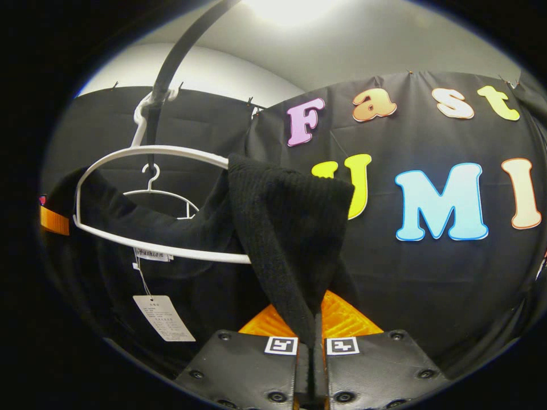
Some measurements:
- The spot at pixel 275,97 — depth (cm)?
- Approximately 242.0 cm.
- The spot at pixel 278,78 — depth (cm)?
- Approximately 241.2 cm.
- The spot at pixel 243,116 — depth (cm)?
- Approximately 133.5 cm.
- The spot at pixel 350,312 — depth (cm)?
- Approximately 8.3 cm.
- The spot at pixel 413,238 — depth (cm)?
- Approximately 47.7 cm.
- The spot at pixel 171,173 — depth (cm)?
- Approximately 108.0 cm.
